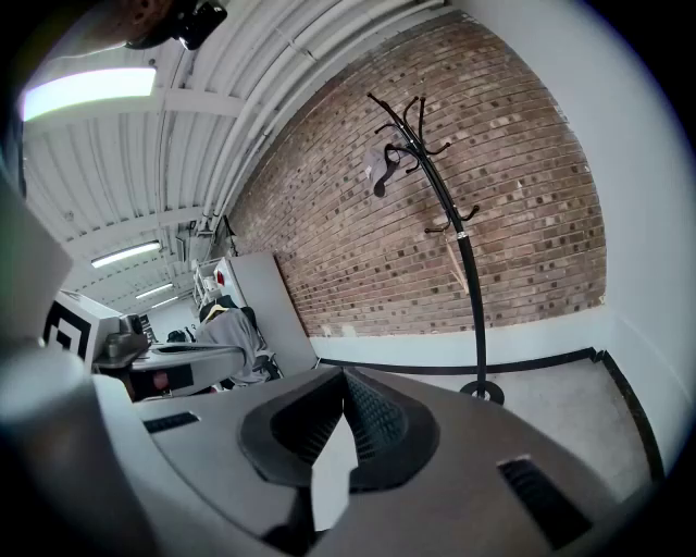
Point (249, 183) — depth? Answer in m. 1.793 m
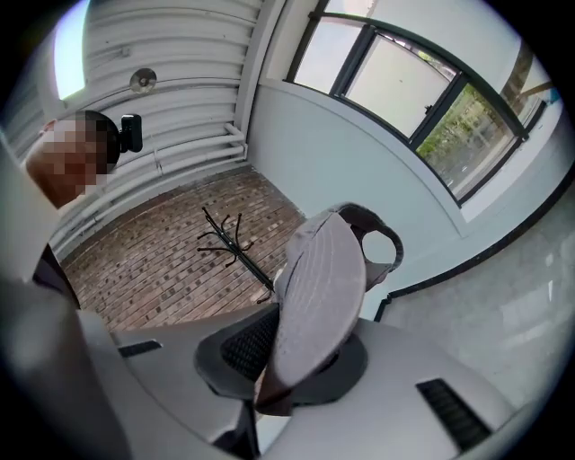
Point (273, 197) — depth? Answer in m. 1.712 m
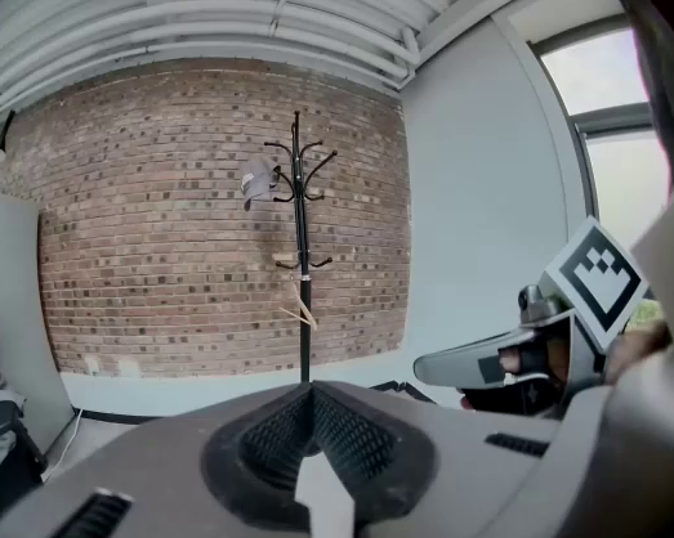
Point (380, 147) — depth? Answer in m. 1.446 m
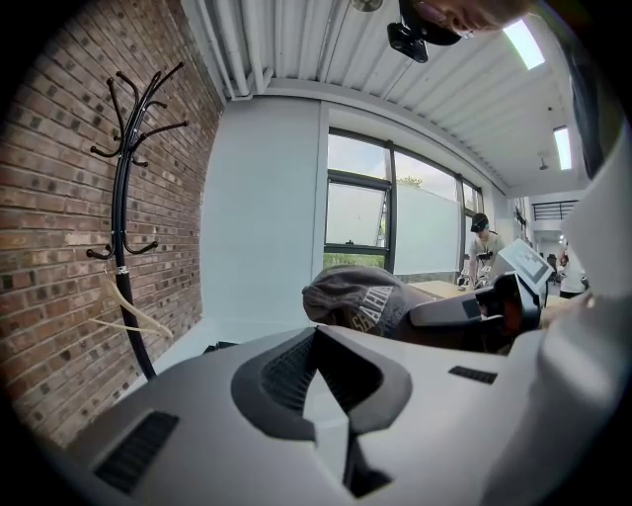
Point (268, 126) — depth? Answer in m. 1.252 m
